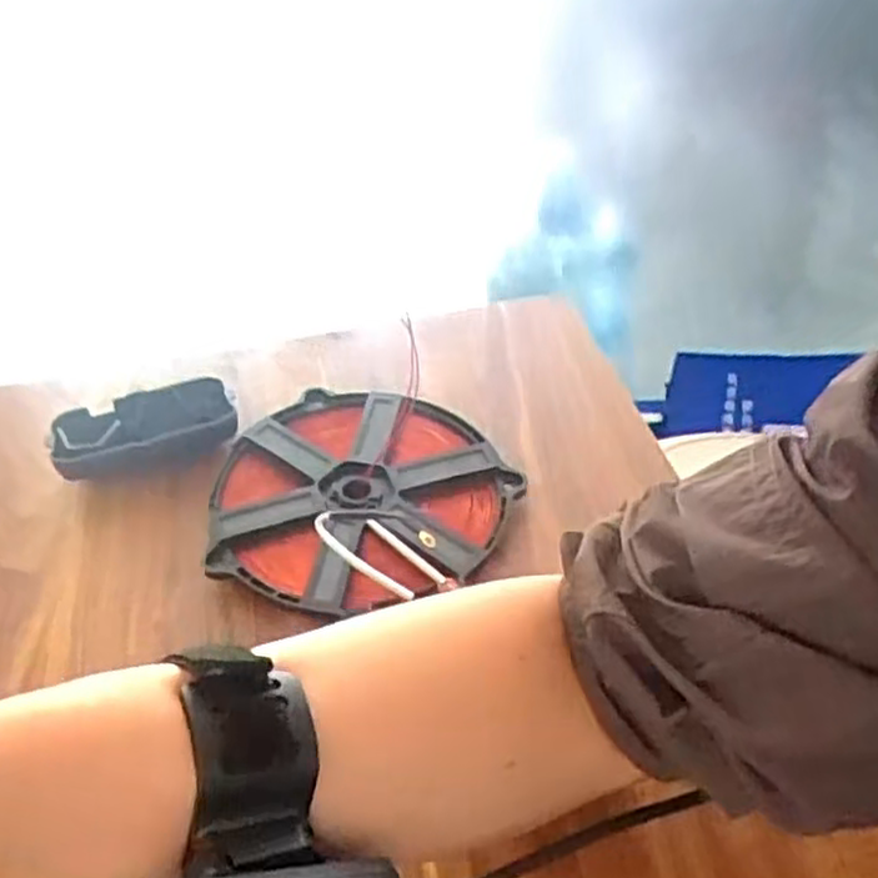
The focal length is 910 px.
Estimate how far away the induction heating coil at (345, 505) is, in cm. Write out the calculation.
Edge pixels: (210, 497), (524, 495)
Real size ~ 17.3 cm
Apparent size = sqrt((524 - 210)**2 + (497 - 495)**2) = 314 px
Depth = focal length * real size / apparent size = 910 * 17.3 / 314 = 50.1 cm
